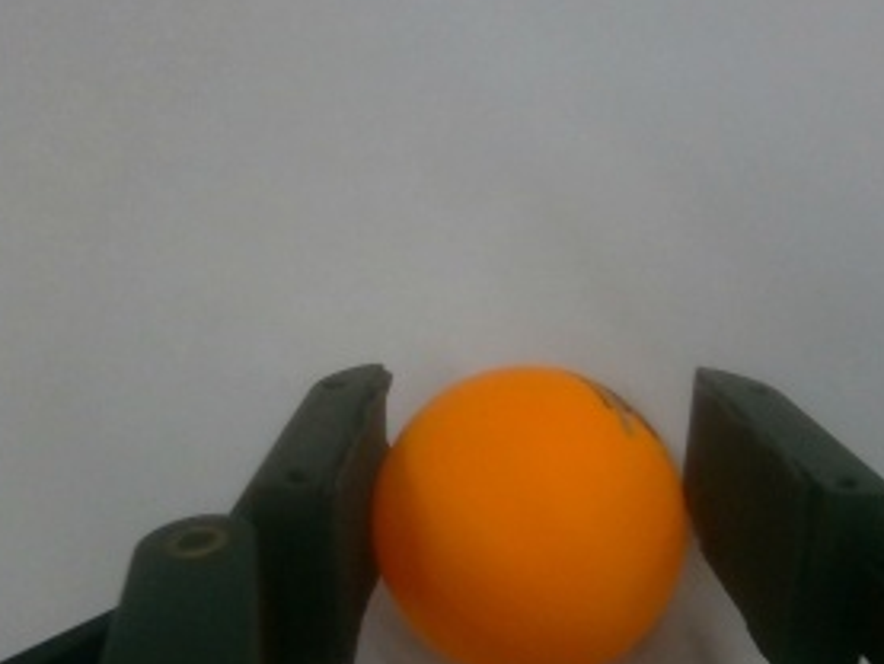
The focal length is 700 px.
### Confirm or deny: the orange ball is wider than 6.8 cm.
No.

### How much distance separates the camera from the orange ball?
7.5 cm.

